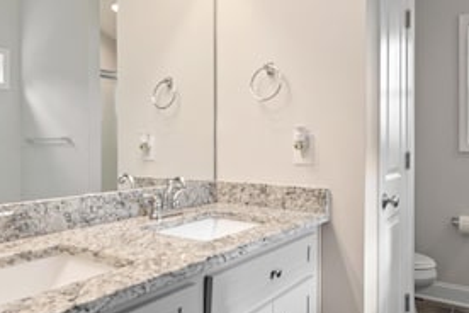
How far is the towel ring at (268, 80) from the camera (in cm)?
173.9
